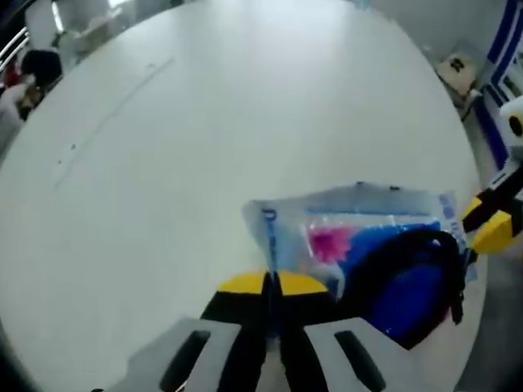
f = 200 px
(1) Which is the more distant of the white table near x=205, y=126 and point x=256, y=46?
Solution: Point x=256, y=46 is farther.
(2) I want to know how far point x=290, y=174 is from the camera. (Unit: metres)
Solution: The camera is 0.171 metres from point x=290, y=174.
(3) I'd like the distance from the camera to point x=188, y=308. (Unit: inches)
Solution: Close to 4.8 inches.
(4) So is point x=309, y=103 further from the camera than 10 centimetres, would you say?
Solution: yep
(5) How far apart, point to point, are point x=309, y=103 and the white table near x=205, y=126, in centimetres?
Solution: It's about 12.3 centimetres.
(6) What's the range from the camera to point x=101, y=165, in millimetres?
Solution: I'd estimate 175 millimetres.
